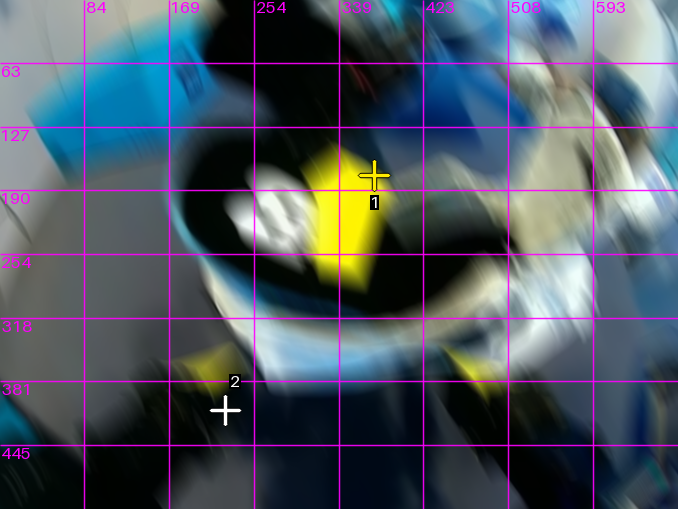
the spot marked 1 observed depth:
3.8 in
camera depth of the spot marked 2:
3.1 in
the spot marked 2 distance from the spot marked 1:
3.9 in
